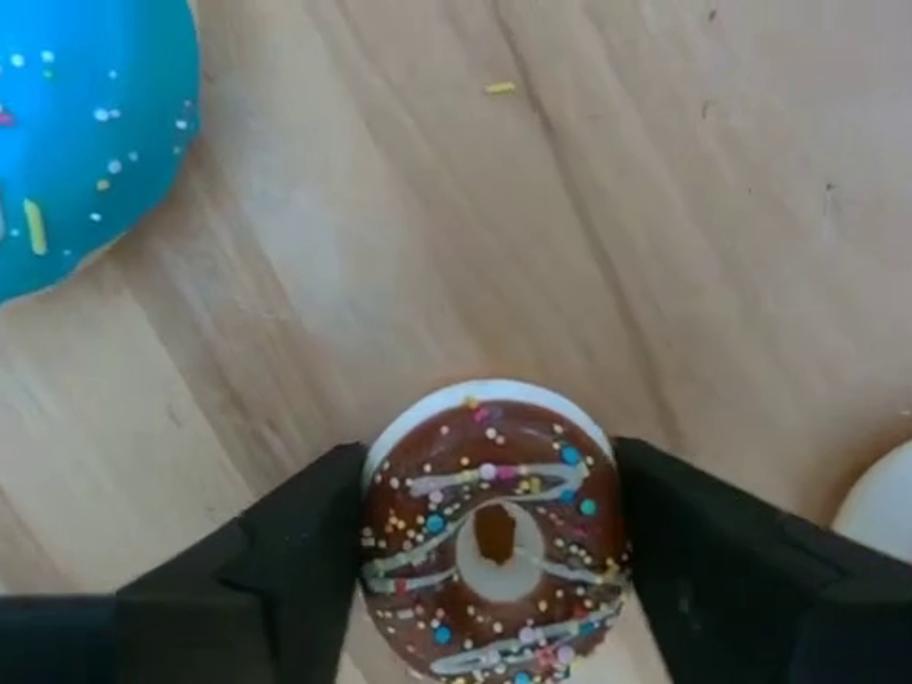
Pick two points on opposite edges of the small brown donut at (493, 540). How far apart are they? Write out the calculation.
Actual size ≈ 3.7 cm
Edge pixels: (363, 532), (624, 532)
Apparent size = 624 - 363 = 261 px
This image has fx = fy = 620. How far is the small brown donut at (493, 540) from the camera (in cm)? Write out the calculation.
Distance from the camera = focal length · actual size / apparent size = 620 · 3.7 / 261 = 8.8 cm
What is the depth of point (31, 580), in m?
0.101
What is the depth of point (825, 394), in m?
0.105
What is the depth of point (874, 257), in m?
0.101
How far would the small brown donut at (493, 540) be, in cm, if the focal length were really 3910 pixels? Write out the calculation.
Distance from the camera = focal length · actual size / apparent size = 3910 · 3.7 / 261 = 55.4 cm
